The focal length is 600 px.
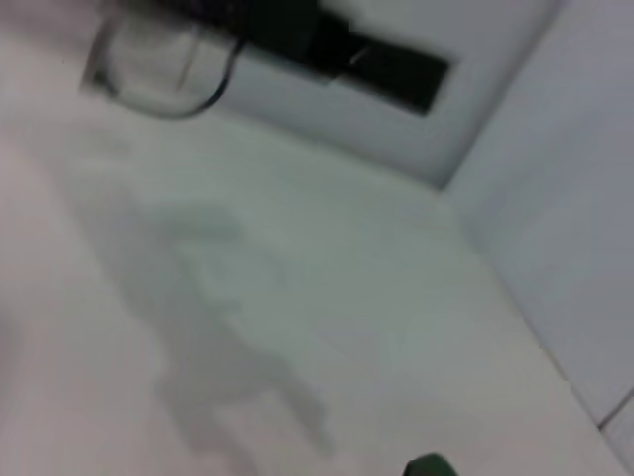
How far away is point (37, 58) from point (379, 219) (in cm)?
36.6

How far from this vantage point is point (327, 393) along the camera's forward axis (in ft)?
1.314

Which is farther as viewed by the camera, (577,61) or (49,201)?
(577,61)

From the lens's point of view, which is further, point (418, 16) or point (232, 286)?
point (418, 16)

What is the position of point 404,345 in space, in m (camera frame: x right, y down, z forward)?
(0.065, 0.086, 0.485)

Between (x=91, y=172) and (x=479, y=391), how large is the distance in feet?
1.150

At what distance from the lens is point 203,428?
0.333 m

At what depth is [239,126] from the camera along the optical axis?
2.148 ft

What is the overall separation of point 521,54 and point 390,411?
49.3 centimetres

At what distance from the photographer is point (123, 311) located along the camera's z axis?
0.368 metres

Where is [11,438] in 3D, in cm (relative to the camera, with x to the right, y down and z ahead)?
(-14.3, 9.1, 27.7)

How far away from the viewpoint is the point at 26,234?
0.379 meters

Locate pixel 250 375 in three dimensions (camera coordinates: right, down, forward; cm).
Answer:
(-4.6, 8.6, 37.9)

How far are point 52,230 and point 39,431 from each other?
150 millimetres

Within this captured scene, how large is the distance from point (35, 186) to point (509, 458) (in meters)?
0.387

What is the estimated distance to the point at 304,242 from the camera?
53.5 centimetres

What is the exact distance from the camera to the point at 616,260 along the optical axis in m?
0.565

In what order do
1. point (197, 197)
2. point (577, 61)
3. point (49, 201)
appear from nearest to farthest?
1. point (49, 201)
2. point (197, 197)
3. point (577, 61)

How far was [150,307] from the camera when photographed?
38.1cm

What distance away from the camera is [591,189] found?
60.6 centimetres

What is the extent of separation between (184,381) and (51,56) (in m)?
0.384

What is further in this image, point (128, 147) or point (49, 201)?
point (128, 147)

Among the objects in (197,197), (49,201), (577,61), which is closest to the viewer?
(49,201)
